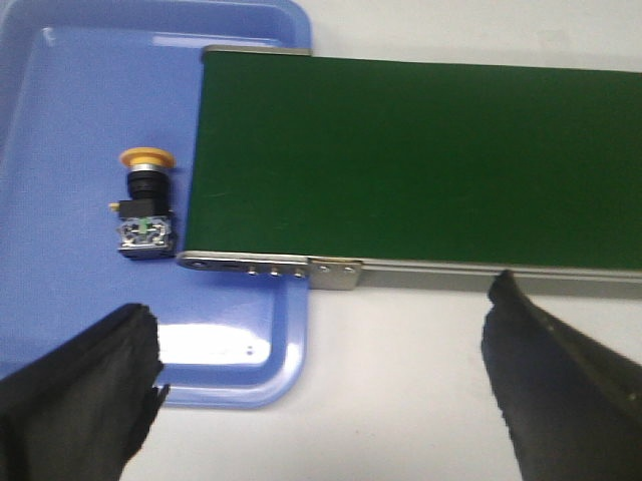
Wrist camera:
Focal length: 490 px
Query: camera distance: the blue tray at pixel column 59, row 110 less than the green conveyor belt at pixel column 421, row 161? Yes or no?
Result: no
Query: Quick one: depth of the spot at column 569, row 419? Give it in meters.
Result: approx. 0.084 meters
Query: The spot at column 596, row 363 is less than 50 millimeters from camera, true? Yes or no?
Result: no
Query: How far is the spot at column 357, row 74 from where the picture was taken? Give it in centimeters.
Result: approx. 33.8 centimeters
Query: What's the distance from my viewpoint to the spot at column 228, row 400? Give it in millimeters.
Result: approx. 314 millimeters
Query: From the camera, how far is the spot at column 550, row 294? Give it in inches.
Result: approx. 14.2 inches
